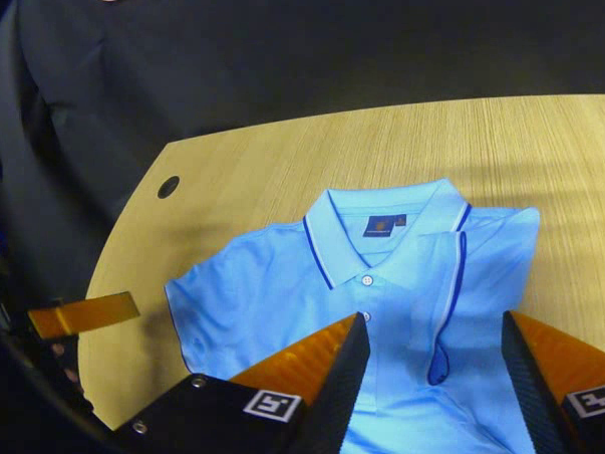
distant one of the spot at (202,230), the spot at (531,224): the spot at (202,230)
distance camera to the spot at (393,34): 28 centimeters
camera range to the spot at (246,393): 9 centimeters
